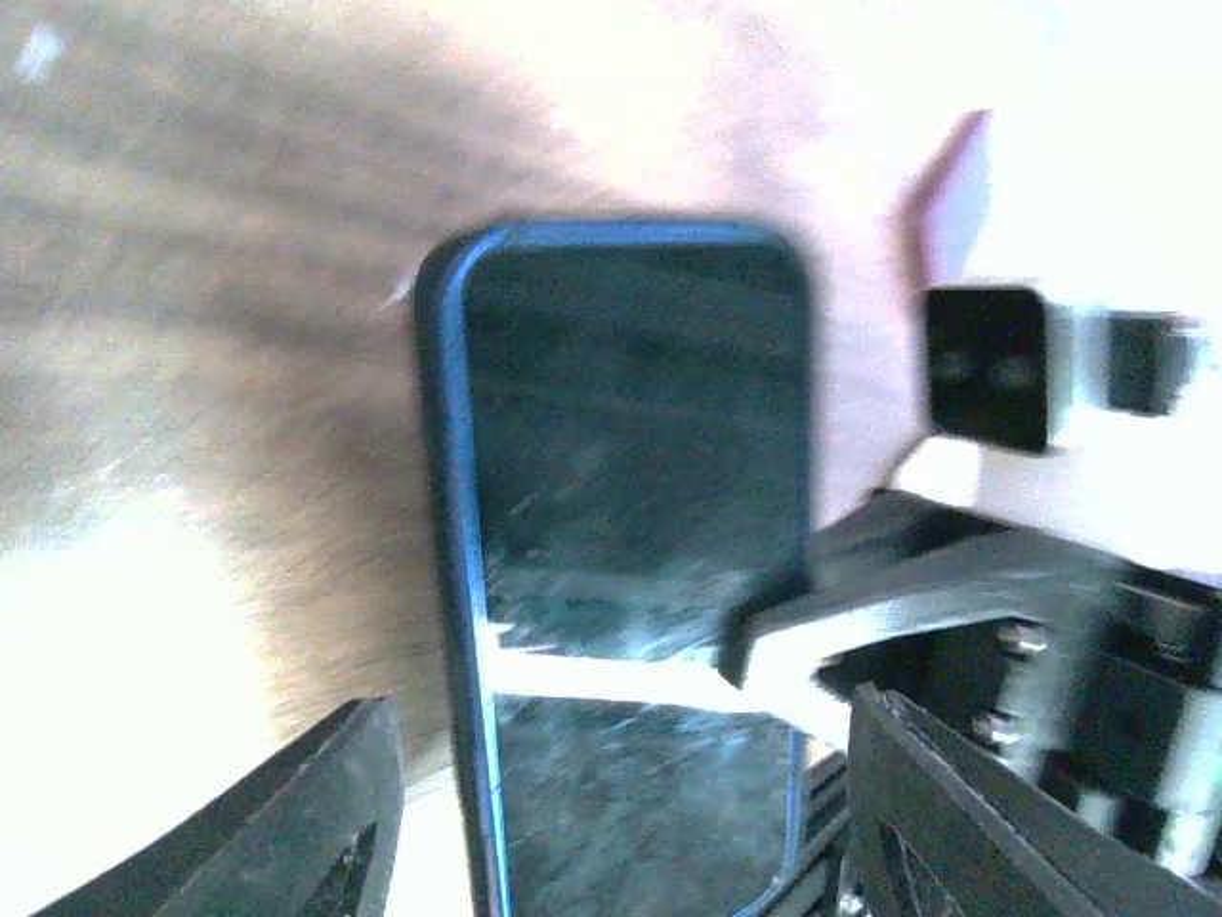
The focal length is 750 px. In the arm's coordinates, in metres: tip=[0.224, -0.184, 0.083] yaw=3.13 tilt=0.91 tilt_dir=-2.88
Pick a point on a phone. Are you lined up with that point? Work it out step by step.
Phone: pixel (617, 381)
Spot straight below the gripper: (292, 587)
Offset right in the image: about 0.038 m
Offset up in the image: about 0.039 m
Image right, in the arm's axes = (cos(yaw), sin(yaw)) = (cos(3.13), sin(3.13)) = (-1.000, 0.012)
Image up, in the arm's axes = (-sin(yaw), cos(yaw)) = (-0.012, -1.000)
Move = offset right * image right + offset up * image up = 0.038 * (-1.000, 0.012) + 0.039 * (-0.012, -1.000) = (-0.038, -0.039) m
New position = tip + move = (0.224, -0.184) + (-0.038, -0.039) = (0.186, -0.223) m
Distance to move = sqrt((-0.038)^2 + (-0.039)^2) = 0.054 m
Lined up (within 0.02 m)? 0.054 >= 0.02, so no
